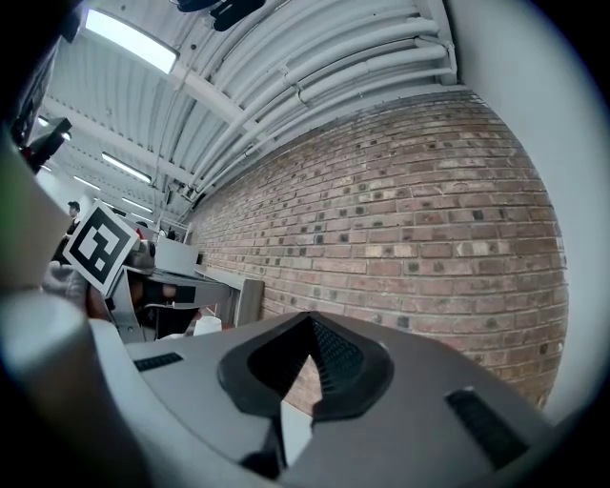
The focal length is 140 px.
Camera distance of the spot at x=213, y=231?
1524 millimeters.

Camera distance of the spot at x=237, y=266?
983 millimeters.

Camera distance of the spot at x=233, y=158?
1436 millimeters.

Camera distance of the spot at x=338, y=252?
581 millimeters.

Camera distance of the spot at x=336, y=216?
637 millimeters.

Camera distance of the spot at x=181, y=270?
1273 millimeters.

